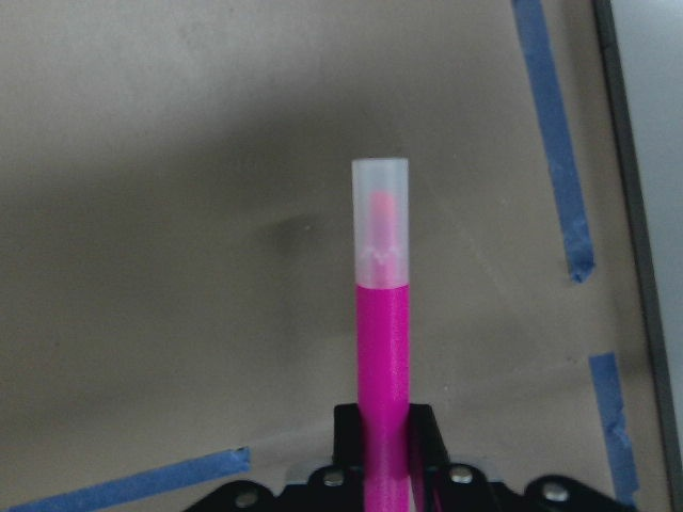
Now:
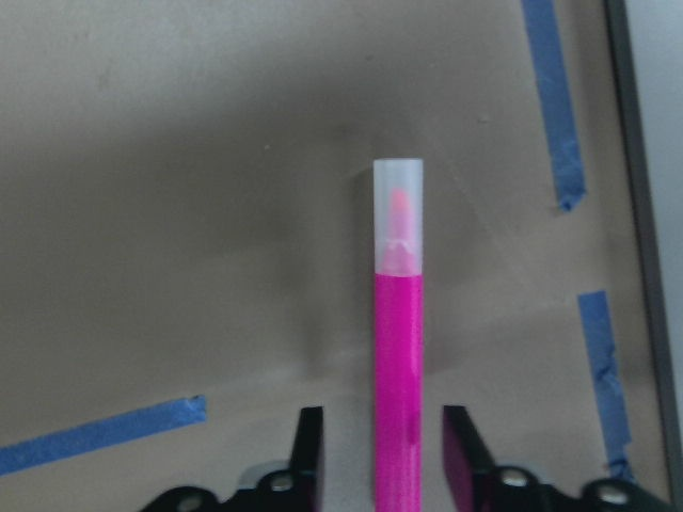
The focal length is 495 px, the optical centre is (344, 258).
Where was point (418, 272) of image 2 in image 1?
moved
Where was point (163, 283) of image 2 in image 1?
[214, 347]
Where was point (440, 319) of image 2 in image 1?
[462, 379]
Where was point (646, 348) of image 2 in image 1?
[651, 405]
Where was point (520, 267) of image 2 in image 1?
[535, 332]
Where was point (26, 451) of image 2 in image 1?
[86, 498]
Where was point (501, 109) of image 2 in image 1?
[517, 192]
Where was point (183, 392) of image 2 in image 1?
[228, 444]
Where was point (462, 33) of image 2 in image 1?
[483, 127]
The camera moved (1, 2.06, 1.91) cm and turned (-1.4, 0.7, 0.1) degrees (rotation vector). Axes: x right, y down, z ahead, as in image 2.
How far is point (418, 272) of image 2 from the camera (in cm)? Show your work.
Same point in image 1: it moved, so can't triangulate
Depth ≈ 16.2 cm
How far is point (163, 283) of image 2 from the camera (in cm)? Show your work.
Same point in image 1: (214, 347)
Lens distortion: small
Corrected for the turn = (214, 347) rotated by (1.4, -0.7, -0.1) degrees = (208, 335)
Parallax in y = 335 − 283 = 52 px
Pixels from centre = 335 − 258 = 77 px
Depth = (focal length × move down − pixels from centre × move ahead) ÷ parallax = (495 × 2.06 − 77 × 1.91) ÷ 52 = (1019.7 − 147.07) ÷ 52 = 872.63 ÷ 52 = 16.8 cm
